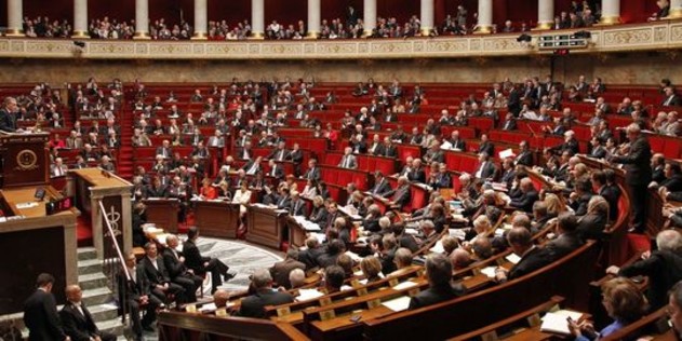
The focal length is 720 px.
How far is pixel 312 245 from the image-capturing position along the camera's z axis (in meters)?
9.45

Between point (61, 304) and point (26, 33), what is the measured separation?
69.9 feet

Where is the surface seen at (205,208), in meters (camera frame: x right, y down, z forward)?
(-2.97, 0.84, 15.84)

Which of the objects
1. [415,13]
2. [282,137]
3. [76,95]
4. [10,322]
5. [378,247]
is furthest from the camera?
[415,13]

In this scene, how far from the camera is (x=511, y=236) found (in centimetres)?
592

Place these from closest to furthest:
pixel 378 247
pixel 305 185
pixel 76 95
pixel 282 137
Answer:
pixel 378 247 < pixel 305 185 < pixel 282 137 < pixel 76 95

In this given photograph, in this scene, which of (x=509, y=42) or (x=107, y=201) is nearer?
(x=107, y=201)

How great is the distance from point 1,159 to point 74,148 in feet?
26.7

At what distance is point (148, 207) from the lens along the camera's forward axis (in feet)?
51.0

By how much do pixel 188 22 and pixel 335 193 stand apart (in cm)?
1994

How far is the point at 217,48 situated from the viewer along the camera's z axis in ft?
91.0

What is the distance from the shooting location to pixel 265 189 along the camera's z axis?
15617mm

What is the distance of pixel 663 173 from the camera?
380 inches

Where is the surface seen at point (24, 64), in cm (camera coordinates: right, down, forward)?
(-1170, -393, 2659)

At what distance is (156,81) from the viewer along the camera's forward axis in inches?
1109

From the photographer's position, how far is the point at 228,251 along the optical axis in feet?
47.5

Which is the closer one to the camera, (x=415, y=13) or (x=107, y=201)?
(x=107, y=201)

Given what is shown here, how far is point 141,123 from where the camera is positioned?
20.1m

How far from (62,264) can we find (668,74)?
15.9 meters

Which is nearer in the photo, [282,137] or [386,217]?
[386,217]

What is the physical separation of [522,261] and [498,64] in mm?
18807

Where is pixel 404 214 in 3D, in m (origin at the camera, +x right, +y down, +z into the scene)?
(1.12, 0.77, 12.70)

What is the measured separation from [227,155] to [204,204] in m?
3.88
